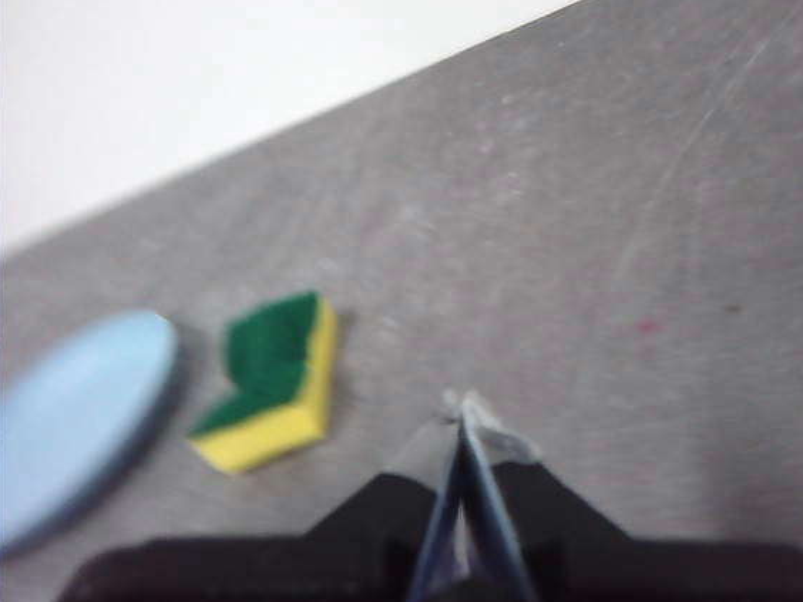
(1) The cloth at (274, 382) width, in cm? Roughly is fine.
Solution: Just about 6 centimeters.
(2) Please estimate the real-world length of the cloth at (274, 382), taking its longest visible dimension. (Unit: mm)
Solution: 110 millimeters end to end.
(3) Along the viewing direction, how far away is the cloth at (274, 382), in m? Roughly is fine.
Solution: I'd say 0.34 meters.
